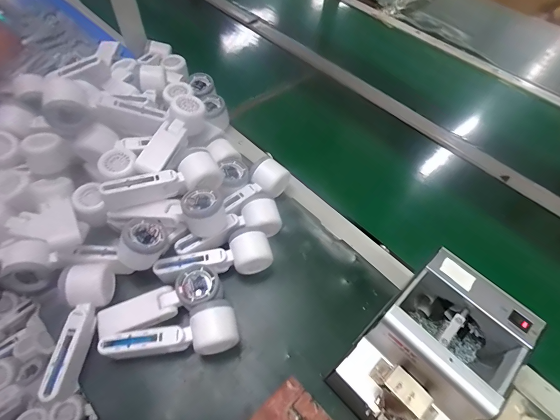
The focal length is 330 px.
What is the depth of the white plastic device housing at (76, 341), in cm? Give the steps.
Edge pixels: (89, 264), (63, 399)
Real span: about 17.8 cm
Span in pixels = sqrt((89 - 63)^2 + (399 - 264)^2) = 137 px
Distance = focal length * real span / span in pixels = 330 * 17.8 / 137 = 42.9 cm
